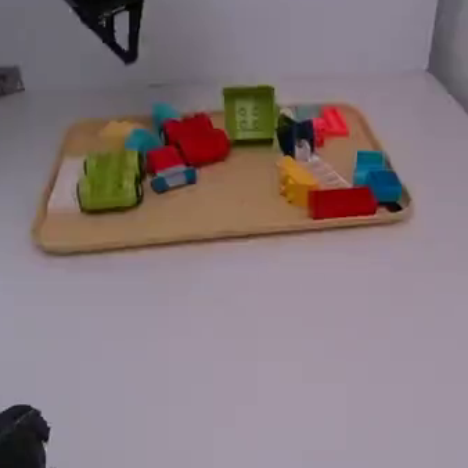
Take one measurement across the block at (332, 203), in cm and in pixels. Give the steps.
Actual size ≈ 6.8 cm
Edge pixels: (308, 205), (376, 200)
Size in pixels = √((376 − 308)² + (205 − 200)²) = 68 px
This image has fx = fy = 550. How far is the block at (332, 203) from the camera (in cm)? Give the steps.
Distance from the camera = focal length × actual size ÷ size in pixels = 550 × 6.8 ÷ 68 = 55.0 cm
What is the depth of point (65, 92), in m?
0.797
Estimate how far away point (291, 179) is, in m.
0.561
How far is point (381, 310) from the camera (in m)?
0.456
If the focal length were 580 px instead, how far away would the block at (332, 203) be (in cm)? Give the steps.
Distance from the camera = focal length × actual size ÷ size in pixels = 580 × 6.8 ÷ 68 = 58.0 cm
